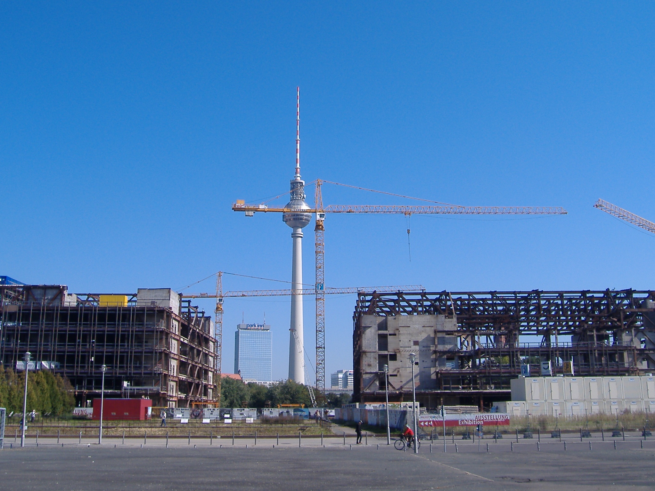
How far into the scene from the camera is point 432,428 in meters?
47.4

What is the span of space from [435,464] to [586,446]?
1518 cm

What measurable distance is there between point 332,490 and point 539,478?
326 inches

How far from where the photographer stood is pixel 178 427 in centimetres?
5942

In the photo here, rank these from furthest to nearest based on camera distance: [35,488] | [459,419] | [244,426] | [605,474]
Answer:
1. [244,426]
2. [459,419]
3. [605,474]
4. [35,488]

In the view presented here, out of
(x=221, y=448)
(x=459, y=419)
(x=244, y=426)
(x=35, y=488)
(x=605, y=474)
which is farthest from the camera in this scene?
(x=244, y=426)

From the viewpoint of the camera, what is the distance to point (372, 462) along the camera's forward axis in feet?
95.7

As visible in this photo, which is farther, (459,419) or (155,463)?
(459,419)

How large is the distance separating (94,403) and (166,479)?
193ft

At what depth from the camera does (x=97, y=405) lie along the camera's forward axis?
72.8 m

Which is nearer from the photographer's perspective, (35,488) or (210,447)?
(35,488)

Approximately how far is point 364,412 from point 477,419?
20.3 meters

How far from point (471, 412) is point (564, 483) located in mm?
42262

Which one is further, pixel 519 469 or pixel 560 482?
pixel 519 469

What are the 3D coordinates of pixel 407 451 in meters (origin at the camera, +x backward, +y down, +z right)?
(-36.18, 12.03, 4.65)

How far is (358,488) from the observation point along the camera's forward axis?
1948 cm

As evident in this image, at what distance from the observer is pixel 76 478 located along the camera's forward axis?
2200 centimetres

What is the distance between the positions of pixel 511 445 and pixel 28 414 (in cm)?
4966

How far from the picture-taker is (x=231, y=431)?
55.8m

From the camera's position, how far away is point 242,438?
5030 cm

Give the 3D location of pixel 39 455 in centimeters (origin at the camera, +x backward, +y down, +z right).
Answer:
(-3189, 1076, -1473)

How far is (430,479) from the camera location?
870 inches

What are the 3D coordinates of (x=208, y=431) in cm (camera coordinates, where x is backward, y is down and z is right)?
(-5514, 1648, -1058)
